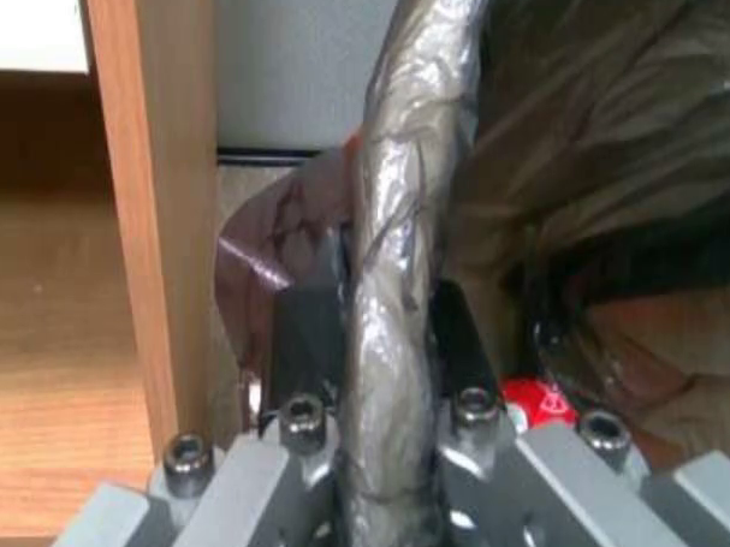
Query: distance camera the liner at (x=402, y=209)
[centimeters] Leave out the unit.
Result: 10.4
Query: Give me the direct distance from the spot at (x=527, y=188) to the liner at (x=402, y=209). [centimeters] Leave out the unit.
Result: 9.4
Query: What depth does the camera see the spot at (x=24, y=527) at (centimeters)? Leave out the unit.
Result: 28.6
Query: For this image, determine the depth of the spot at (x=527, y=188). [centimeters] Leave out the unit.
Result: 18.7
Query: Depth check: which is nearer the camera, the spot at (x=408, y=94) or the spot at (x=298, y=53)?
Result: spot at (x=408, y=94)
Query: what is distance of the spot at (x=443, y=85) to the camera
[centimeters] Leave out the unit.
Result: 10.5
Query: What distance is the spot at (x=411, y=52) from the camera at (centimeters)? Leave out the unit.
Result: 10.6
